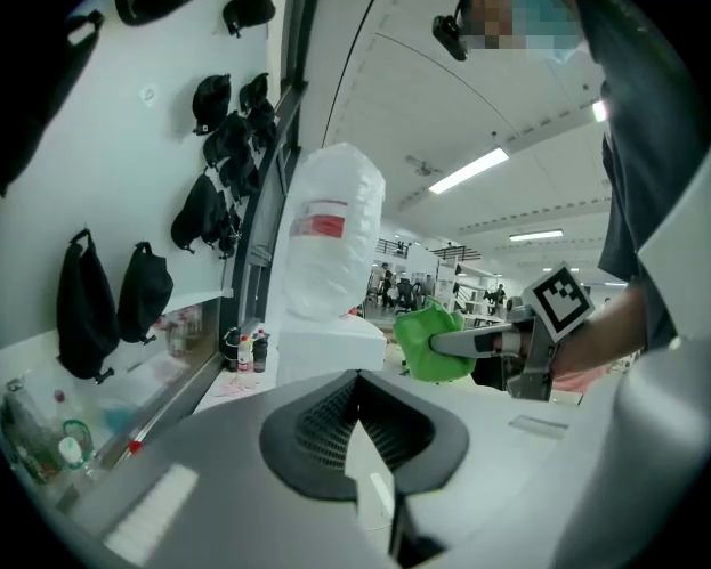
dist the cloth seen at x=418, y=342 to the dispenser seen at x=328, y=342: 24cm
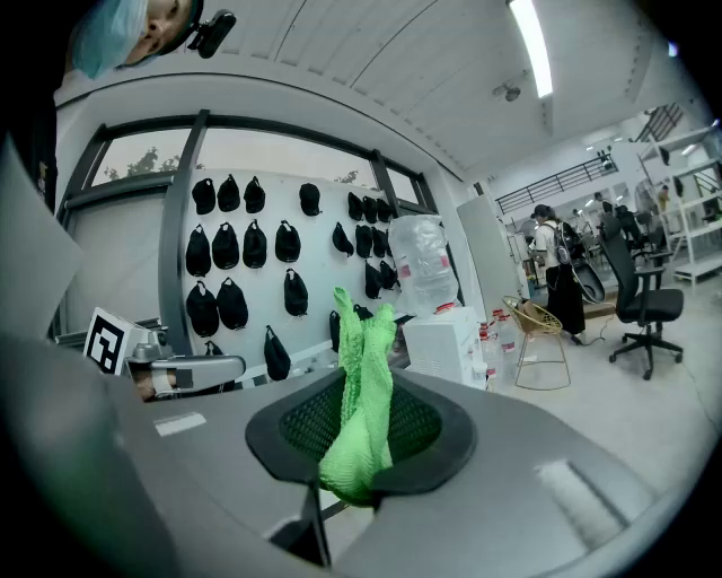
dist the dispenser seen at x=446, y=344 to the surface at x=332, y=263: 85cm
